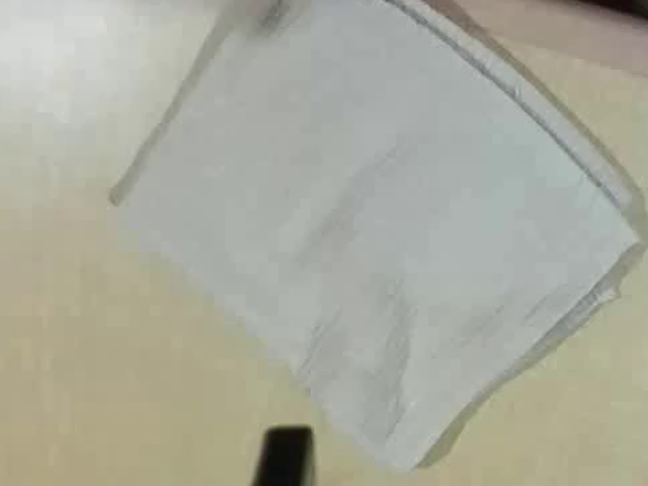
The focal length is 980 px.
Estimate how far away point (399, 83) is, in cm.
48.0
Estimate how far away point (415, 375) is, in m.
0.522
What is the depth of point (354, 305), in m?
0.521
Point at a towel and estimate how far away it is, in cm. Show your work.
Location: (370, 186)
Endpoints: (209, 40), (537, 352)
Apparent span = √((537 - 209)² + (352 - 40)²) = 453 px
True span ≈ 23.1 cm
Depth = focal length · true span / apparent span = 980 · 23.1 / 453 = 50.0 cm
